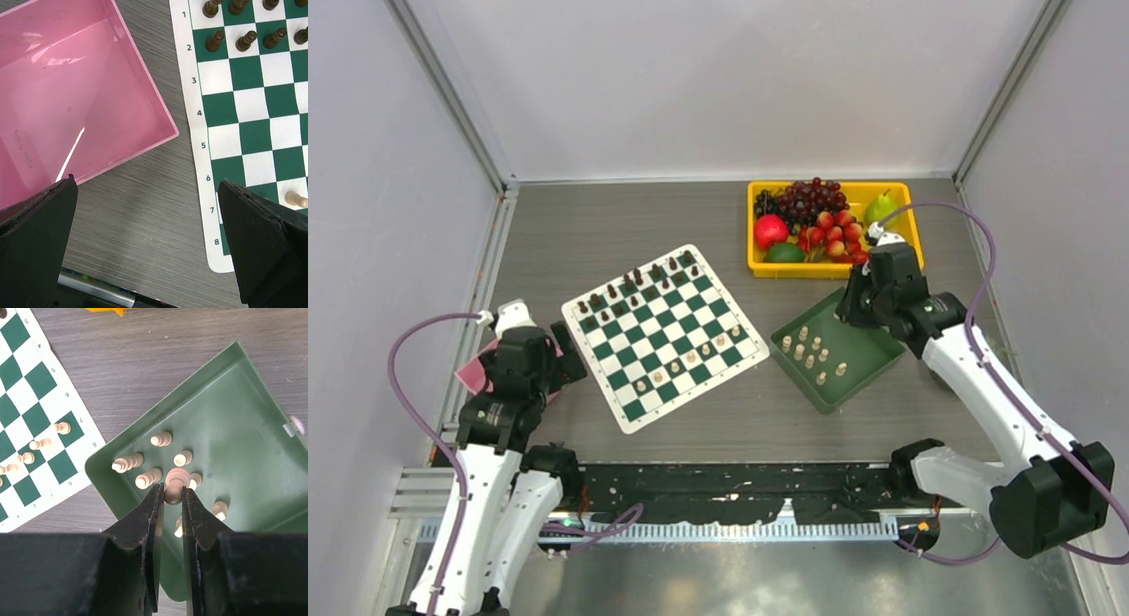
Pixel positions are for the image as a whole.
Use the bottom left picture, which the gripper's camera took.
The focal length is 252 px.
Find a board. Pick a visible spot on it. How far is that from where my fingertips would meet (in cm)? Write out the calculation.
Where the fingertips would meet: at (172, 492), depth ≈ 14.9 cm
Board: at (10, 405), depth ≈ 34.7 cm
Forward = object depth - fingertip depth = 34.7 - 14.9 = 19.8 cm
Right of the fingertips ≈ -23.1 cm
Down from the fingertips ≈ -9.7 cm
Distance = √(forward² + right² + down²) = √(19.8² + (-23.1)² + (-9.7)²) = 31.9 cm
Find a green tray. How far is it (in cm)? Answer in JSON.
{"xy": [272, 462], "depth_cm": 27.3}
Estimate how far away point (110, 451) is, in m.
0.29
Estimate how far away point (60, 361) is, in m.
0.32
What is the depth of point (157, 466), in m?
0.31
